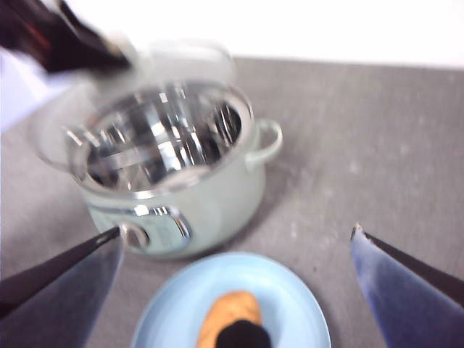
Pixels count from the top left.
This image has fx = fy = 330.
If a waterline drawn on the image rose steadily from its bottom edge, which of the steamer seen at column 182, row 196 or the potato seen at column 228, row 315 would it reach first? Answer in JSON.
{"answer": "the potato"}
From the camera's point of view, which way should the gripper move to reach the steamer seen at column 182, row 196, left or right? Answer in JSON.
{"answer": "left"}
